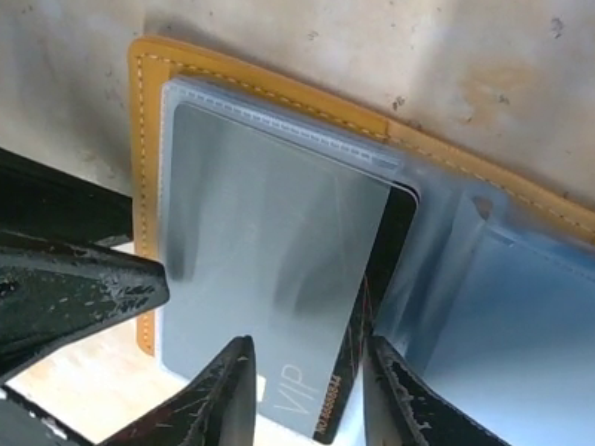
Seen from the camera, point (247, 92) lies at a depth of 13.5 cm.
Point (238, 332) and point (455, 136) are 7.7 cm apart.
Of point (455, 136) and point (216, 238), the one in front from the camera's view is point (455, 136).
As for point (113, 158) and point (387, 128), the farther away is point (113, 158).
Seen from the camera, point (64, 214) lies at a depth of 16.3 cm.
